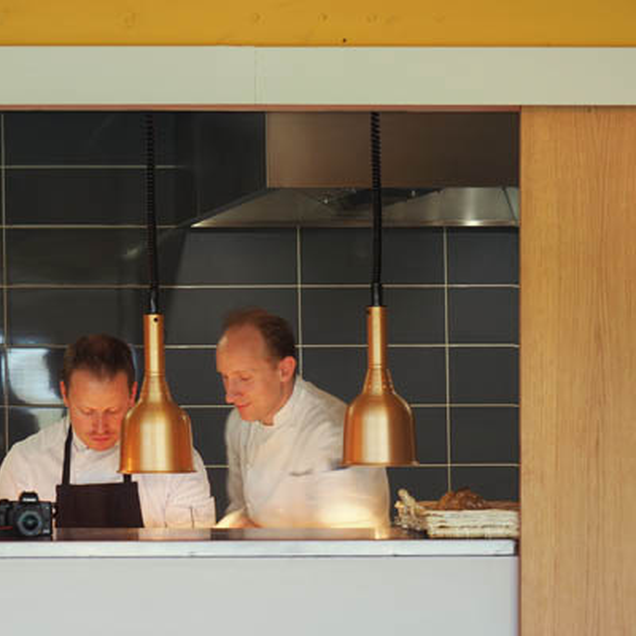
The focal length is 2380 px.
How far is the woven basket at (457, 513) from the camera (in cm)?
538.7
